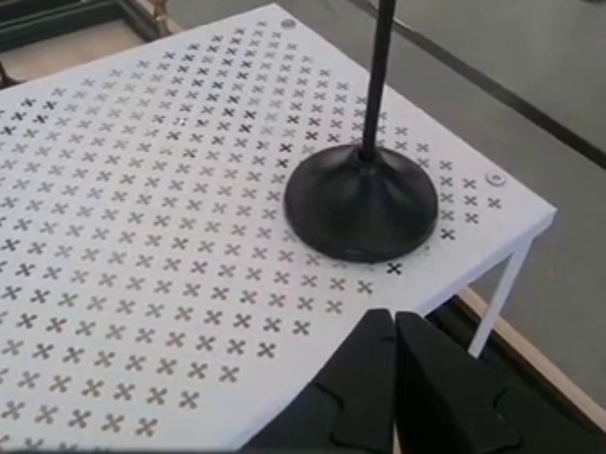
Please verify whether the lens is less than 20cm from the point at column 403, row 442. (yes/no)
=> Yes
I'm wondering how far the point at column 515, row 4 is from the point at column 530, row 294.
=> 163.2cm
Of the two, the point at column 313, row 127 and the point at column 22, row 308, which one is farther back?
=> The point at column 313, row 127
What is the Euclidean distance between the point at column 313, row 127 and the point at column 403, row 442?
=> 22.9cm
